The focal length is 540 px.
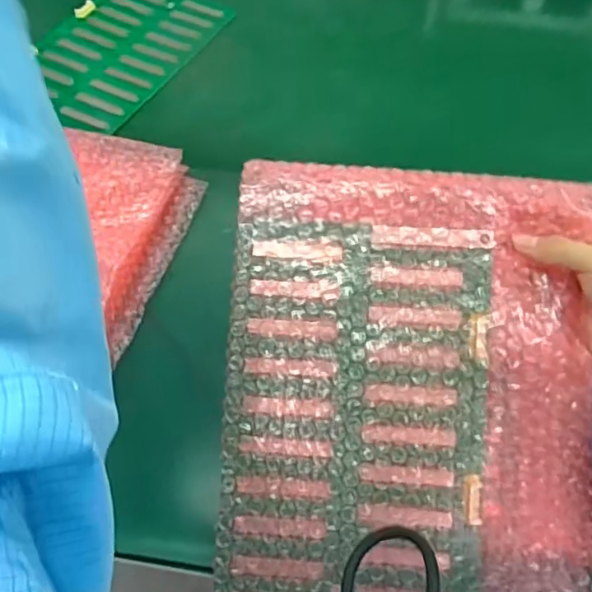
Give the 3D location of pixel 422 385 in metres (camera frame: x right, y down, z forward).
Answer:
(0.081, 0.058, 0.344)

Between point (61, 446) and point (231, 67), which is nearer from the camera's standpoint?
point (61, 446)

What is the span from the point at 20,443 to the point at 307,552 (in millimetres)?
226

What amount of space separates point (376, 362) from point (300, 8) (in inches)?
22.58

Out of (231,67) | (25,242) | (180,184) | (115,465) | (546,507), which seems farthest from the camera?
(231,67)

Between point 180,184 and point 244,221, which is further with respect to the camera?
point 180,184

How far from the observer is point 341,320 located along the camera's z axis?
1.153 feet

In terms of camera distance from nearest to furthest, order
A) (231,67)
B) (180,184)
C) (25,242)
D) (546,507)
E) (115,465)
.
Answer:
1. (25,242)
2. (546,507)
3. (115,465)
4. (180,184)
5. (231,67)

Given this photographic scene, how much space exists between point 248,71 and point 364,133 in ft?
0.529

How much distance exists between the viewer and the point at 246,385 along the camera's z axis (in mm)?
354

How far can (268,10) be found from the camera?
726mm

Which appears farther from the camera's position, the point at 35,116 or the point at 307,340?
the point at 307,340

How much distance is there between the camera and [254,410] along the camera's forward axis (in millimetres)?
352

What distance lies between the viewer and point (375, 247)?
14.21 inches

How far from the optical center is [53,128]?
25.1 centimetres

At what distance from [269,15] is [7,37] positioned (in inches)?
21.56

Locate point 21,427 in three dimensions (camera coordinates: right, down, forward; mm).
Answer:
(-89, 43, 174)

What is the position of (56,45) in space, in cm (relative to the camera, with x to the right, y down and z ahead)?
(-28.8, -29.9, 66.4)

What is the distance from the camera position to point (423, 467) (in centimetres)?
34.1

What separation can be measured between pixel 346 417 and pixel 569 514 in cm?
15.4

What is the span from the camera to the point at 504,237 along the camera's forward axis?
36.0 centimetres

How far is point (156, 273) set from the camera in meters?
0.467

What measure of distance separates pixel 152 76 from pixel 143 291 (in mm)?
315
